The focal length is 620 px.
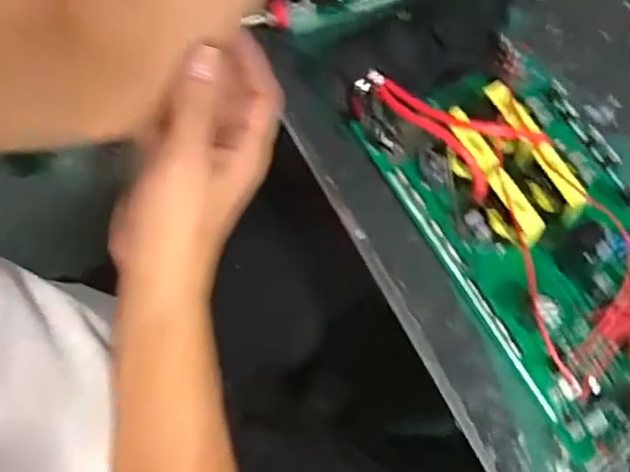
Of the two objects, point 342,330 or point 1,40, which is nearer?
point 1,40

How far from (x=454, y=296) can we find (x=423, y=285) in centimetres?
2.3

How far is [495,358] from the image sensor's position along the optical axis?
0.361m

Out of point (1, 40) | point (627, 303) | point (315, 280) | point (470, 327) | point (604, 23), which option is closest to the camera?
point (1, 40)

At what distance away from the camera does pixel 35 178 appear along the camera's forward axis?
130.1 cm

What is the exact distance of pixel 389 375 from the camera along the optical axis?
579 millimetres

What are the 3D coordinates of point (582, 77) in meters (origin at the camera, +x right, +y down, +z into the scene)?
(0.189, -0.112, 0.424)

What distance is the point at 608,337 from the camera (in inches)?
13.18

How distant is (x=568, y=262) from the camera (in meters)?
0.362

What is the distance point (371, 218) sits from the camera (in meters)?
0.419

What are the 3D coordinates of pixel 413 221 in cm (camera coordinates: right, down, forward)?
(6.4, -0.9, 39.7)

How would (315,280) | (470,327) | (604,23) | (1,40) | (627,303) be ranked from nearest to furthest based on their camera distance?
(1,40), (627,303), (470,327), (604,23), (315,280)

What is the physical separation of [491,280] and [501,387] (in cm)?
6.7

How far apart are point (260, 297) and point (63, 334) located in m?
0.231

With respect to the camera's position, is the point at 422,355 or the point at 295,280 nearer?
the point at 422,355

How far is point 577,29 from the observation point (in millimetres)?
432

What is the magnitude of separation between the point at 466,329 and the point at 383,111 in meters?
0.145

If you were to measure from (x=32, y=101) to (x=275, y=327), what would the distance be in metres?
0.331

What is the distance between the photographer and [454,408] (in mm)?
359

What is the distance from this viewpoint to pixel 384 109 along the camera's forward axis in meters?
0.390

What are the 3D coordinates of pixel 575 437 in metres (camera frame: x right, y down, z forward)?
(0.150, 0.116, 0.333)

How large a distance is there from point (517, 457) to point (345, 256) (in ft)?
0.911

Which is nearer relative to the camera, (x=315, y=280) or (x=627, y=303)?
(x=627, y=303)
